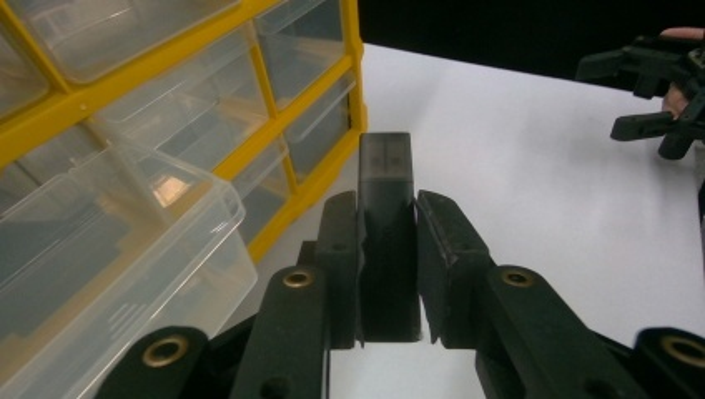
In the comparison between the small dark rectangular block @ (386, 225) and the spot at (0, 206), the closer to the camera is the small dark rectangular block @ (386, 225).
The distance separating the spot at (270, 230) and the small dark rectangular block @ (386, 225) is roughly 10.6 in.
The spot at (25, 160) and the spot at (391, 266) are 7.3 in apart.
From where the picture was taken, the spot at (122, 135) is about 7.3 in away.
A straight line from the spot at (122, 135) to the spot at (226, 57) would be 3.2 in long.
The estimated depth of the spot at (226, 57) from the camera is 9.1 in.
Measured from the camera, the spot at (270, 230) is 13.7 in away.
In this photo, of the spot at (391, 266) and the spot at (25, 160), the one closer to the camera is the spot at (391, 266).
